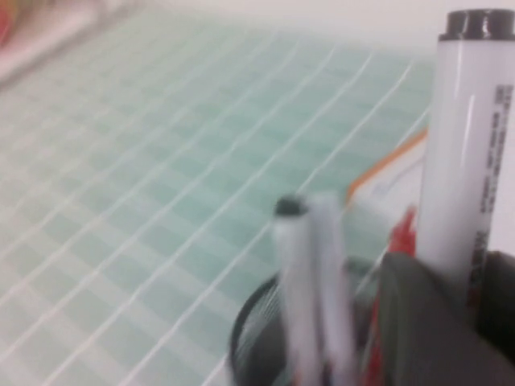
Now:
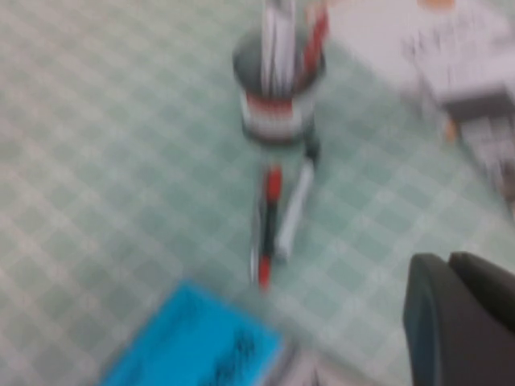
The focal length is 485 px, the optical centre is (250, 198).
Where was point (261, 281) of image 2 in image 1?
out of view
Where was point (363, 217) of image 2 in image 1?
out of view
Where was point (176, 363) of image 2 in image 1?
out of view
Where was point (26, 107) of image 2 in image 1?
out of view
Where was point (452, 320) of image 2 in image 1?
on the gripper
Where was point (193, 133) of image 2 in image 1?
out of view
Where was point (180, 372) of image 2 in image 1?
out of view
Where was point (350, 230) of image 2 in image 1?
out of view
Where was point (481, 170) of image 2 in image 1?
out of view
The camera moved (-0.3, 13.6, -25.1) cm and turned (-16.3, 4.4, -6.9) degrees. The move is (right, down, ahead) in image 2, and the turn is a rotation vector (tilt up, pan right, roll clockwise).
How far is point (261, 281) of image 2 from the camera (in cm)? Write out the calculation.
Same point in image 1: out of view, so can't triangulate
Estimated depth ≈ 46.5 cm
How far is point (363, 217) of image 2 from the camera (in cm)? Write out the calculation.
Same point in image 1: out of view, so can't triangulate
Estimated depth ≈ 50.1 cm
